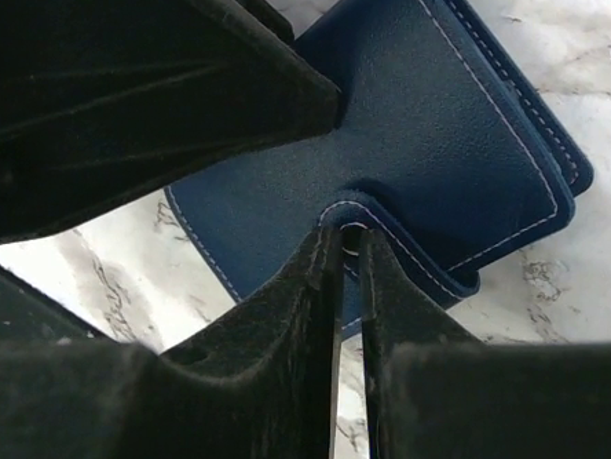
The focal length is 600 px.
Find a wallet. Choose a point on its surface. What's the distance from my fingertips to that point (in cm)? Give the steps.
Where the fingertips would meet: at (350, 240), depth ≈ 14.9 cm
Wallet: at (450, 167), depth ≈ 14.3 cm
Forward = object depth - fingertip depth = 14.3 - 14.9 = -0.6 cm
Right of the fingertips ≈ 2.4 cm
Down from the fingertips ≈ -1.8 cm
Distance = sqrt(forward^2 + right^2 + down^2) = sqrt((-0.6)^2 + 2.4^2 + (-1.8)^2) = 3.1 cm
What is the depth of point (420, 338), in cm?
8.0
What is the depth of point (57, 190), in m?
0.116
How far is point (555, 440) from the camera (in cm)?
3.0
